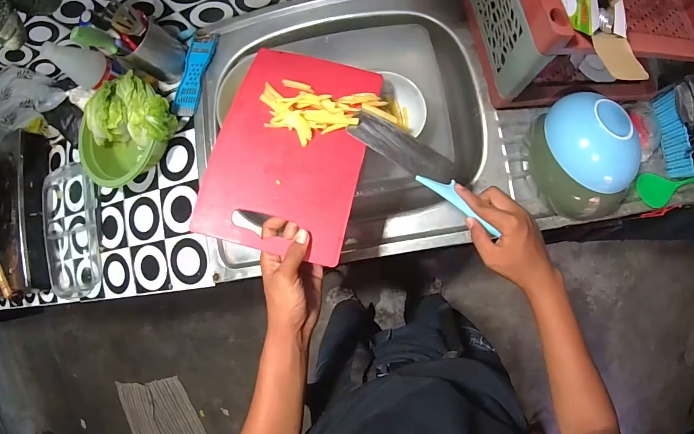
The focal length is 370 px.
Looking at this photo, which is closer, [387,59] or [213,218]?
[213,218]

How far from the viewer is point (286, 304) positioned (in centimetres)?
39.5

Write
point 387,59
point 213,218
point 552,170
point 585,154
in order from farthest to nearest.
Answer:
point 387,59, point 552,170, point 585,154, point 213,218

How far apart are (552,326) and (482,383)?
113 mm

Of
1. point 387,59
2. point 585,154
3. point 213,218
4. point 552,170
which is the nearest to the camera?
point 213,218

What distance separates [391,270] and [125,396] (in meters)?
1.535

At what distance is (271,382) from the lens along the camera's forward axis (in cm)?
39.1

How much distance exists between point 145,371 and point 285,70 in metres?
1.671

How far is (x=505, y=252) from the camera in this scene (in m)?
0.401

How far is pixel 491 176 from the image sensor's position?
58.4 cm

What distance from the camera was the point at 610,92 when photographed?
553mm

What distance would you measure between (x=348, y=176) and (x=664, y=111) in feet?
2.062

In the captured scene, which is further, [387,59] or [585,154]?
[387,59]

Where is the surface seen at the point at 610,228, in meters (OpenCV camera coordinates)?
(0.540, 0.017, 0.628)

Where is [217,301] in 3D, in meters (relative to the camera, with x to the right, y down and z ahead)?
(-0.552, 0.353, 1.488)

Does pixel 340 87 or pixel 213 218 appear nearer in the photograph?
pixel 213 218

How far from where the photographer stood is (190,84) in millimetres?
643

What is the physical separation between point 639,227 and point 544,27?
1.786 ft

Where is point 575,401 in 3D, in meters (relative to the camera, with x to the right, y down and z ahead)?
(0.269, 0.217, 0.340)

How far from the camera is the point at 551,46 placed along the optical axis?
333 mm

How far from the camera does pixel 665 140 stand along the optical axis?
20.47 inches

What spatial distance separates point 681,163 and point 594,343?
47.58 inches

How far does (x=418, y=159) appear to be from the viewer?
46.0cm
